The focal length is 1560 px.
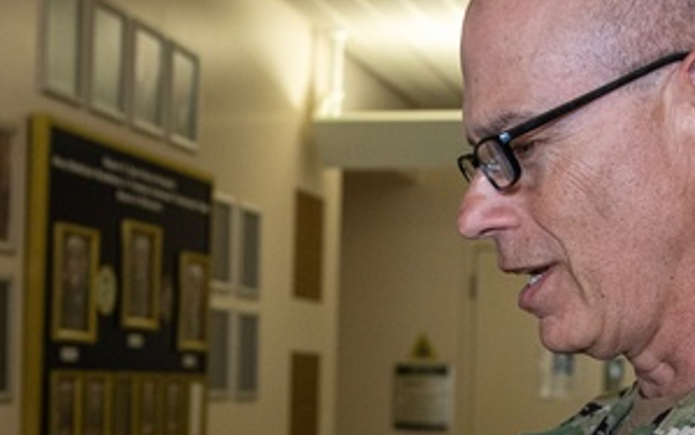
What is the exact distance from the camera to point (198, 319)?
5.49 m

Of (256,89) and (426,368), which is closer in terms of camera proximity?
(256,89)

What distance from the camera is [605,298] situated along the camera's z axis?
1.36 m

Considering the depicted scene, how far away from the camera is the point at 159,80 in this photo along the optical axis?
205 inches

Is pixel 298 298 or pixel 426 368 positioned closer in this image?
pixel 298 298

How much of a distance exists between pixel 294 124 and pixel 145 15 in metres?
1.66

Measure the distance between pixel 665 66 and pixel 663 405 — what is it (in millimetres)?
325

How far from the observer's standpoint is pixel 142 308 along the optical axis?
4984mm

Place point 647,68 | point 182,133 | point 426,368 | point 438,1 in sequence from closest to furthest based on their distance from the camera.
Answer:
1. point 647,68
2. point 182,133
3. point 438,1
4. point 426,368

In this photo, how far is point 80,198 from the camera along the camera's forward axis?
4.53 m

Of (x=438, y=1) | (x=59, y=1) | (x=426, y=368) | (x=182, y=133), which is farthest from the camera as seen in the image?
(x=426, y=368)

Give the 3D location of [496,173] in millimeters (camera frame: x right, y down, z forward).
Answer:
(134, -40, 1399)

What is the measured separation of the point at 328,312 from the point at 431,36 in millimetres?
1362

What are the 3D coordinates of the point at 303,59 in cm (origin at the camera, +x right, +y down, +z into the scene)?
(-20, -70, 691)

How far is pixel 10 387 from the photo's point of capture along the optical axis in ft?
13.7

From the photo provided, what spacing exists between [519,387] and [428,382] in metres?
0.54

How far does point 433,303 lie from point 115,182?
475 centimetres

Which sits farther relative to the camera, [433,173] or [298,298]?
[433,173]

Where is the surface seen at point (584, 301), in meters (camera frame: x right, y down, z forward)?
(0.21, 0.07, 1.38)

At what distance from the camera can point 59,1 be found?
14.8 feet

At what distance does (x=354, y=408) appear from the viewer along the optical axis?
9315 millimetres

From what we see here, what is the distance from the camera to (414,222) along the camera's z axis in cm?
938

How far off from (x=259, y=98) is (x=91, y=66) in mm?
1654
